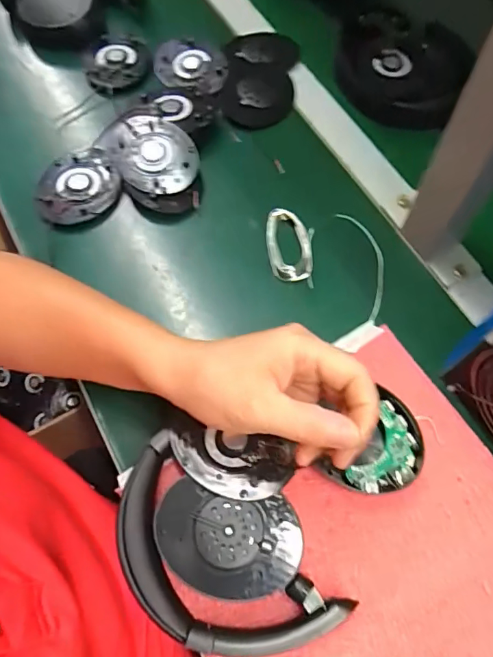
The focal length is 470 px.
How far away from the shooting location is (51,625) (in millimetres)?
261

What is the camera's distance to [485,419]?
13.16 inches

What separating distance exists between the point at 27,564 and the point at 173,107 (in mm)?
389

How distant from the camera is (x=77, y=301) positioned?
0.317 m

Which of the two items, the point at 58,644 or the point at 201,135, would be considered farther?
the point at 201,135

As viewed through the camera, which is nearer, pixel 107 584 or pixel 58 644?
pixel 58 644

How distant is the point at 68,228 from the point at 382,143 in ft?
1.166

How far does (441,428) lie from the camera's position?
33.2 cm

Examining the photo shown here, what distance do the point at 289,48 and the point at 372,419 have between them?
0.440m

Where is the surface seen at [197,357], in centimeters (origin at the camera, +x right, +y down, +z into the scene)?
(-2.7, 1.7, 26.5)

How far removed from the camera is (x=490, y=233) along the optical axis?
40.5 centimetres

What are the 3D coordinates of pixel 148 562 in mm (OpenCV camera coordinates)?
(-58, 142, 282)

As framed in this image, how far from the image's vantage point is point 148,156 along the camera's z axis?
17.12 inches

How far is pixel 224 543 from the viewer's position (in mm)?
277

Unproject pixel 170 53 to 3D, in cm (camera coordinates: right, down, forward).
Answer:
(-7.5, -28.0, 49.6)

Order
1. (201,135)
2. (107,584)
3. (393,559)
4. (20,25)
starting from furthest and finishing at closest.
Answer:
(20,25), (201,135), (107,584), (393,559)

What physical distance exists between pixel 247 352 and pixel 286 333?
2.4 centimetres

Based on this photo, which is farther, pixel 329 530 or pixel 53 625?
pixel 329 530

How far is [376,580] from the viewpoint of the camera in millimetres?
293

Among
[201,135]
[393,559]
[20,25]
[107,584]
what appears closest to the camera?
[393,559]

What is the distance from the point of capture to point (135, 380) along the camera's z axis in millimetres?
289

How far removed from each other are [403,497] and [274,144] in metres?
0.351

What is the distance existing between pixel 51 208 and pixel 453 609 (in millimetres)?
433
